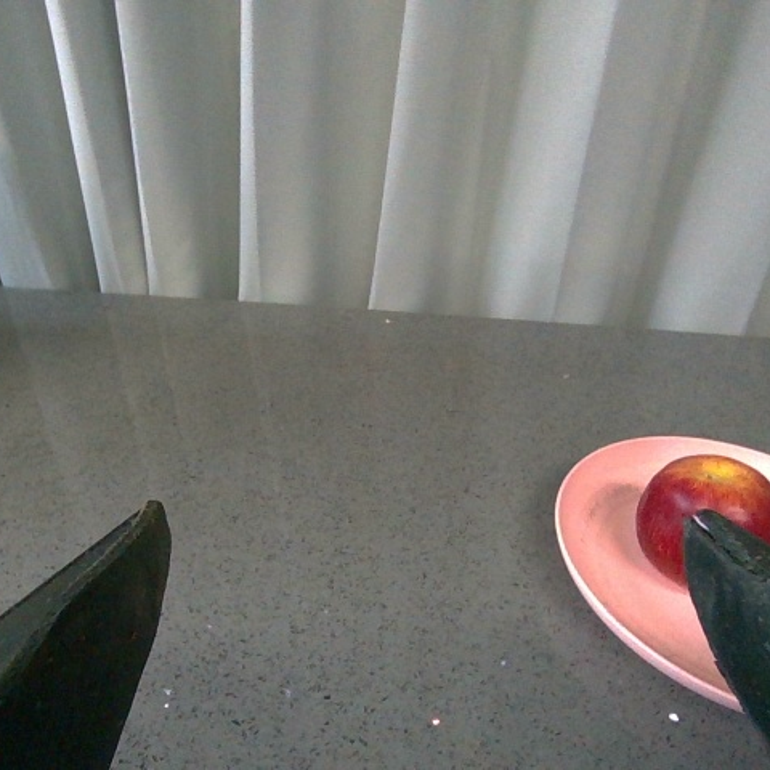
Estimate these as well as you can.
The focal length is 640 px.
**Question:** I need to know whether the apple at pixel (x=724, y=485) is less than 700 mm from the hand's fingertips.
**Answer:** Yes

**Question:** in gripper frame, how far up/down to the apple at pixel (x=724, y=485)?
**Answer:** Down: 159 mm

